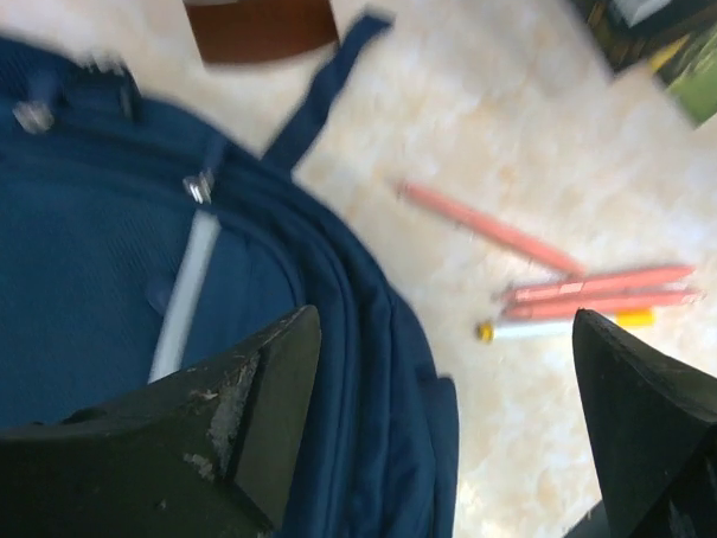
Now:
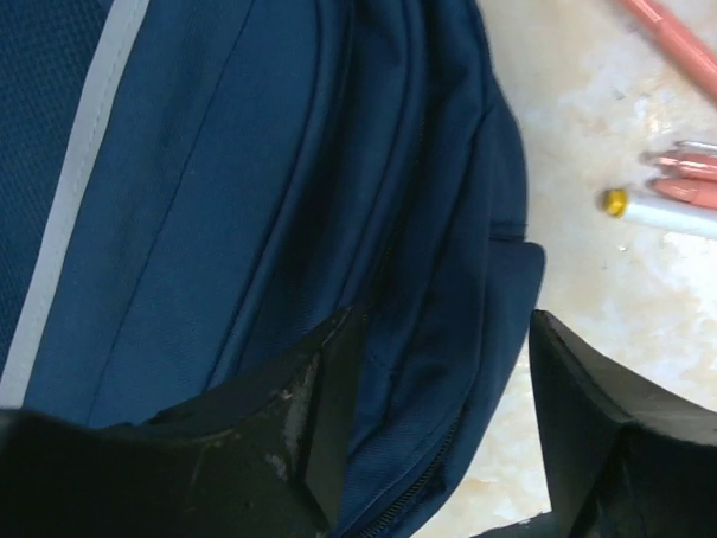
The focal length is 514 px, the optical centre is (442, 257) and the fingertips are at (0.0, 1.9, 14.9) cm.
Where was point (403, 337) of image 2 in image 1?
[382, 458]
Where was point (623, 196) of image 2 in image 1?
[489, 326]
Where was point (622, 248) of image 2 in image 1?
[501, 360]
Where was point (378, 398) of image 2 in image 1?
[376, 512]
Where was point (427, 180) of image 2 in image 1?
[371, 356]
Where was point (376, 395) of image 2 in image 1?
[374, 510]
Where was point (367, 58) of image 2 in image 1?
[319, 297]
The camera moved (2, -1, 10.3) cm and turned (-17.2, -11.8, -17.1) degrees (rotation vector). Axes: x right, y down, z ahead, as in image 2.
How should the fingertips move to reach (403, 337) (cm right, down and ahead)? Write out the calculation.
Match in image 1: (382, 458)
Lens distortion: small
Without the rotation = (382, 458) rotated by (17.2, 11.8, 17.1) degrees = (458, 286)
Parallax in x = 458 - 403 = 55 px
Pixels from centre = 458 - 442 = 16 px
Depth = (focal length * move right - pixels from centre * move ahead) / parallax = (514 * 2 - 16 * 10.3) / 55 = (1028 - 164.8) / 55 = 863.2 / 55 = 15.7 cm
Right of the camera = (x - centre x) * depth / focal length = (403 - 442) * 15.7 / 514 = -1.2 cm
Down from the camera = (y - centre y) * depth / focal length = (337 - 257) * 15.7 / 514 = 2.4 cm
Offset = (right, down, depth) - fingertips = (-1.2, 2.4, 15.7) - (0.0, 1.9, 14.9) = (-1.2, 0.5, 0.8) cm
Between the fingers? yes
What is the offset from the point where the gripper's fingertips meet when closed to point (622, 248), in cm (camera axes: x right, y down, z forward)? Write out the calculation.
Match in image 1: (501, 360)
Lens distortion: small, but the shift is too small to rely on once the turn is undone
Depth by eye ~ 23.2 cm
Right of the camera = (x - centre x) * depth / focal length = (622 - 442) * 23.2 / 514 = 8.1 cm
Down from the camera = (y - centre y) * depth / focal length = (248 - 257) * 23.2 / 514 = -0.4 cm
Offset = (right, down, depth) - fingertips = (8.1, -0.4, 23.2) - (0.0, 1.9, 14.9) = (8.1, -2.3, 8.3) cm
Between the fingers? no
